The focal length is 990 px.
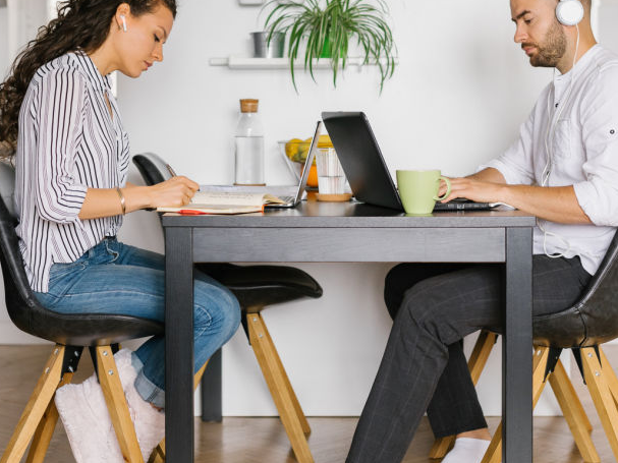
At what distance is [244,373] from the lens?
3.34 meters

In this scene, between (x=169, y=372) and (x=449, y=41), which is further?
(x=449, y=41)

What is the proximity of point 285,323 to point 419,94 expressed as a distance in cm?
89

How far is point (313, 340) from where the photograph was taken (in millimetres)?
3350

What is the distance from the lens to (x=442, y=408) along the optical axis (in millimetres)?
2805

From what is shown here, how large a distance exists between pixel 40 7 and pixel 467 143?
297cm

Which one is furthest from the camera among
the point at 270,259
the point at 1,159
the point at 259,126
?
the point at 259,126

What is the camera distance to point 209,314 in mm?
2404

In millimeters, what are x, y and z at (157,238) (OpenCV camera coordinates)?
(-511, 24, 3347)

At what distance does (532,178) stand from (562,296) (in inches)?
23.8

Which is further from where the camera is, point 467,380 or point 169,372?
point 467,380

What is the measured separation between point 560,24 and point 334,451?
4.54 ft

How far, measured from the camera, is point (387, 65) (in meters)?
3.27

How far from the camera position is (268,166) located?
331 cm

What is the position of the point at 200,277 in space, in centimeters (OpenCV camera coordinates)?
(-28, 12, 256)

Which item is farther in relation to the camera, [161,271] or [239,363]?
[239,363]

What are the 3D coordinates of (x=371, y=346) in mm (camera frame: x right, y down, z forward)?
(209, 386, 3351)

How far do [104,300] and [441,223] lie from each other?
81 centimetres

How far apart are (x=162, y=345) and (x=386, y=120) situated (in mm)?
1236

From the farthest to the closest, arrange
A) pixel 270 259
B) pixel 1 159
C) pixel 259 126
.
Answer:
1. pixel 259 126
2. pixel 1 159
3. pixel 270 259

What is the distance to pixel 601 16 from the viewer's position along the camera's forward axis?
483 cm

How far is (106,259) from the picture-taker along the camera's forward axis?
2.51m

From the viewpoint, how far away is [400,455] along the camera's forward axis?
234 cm
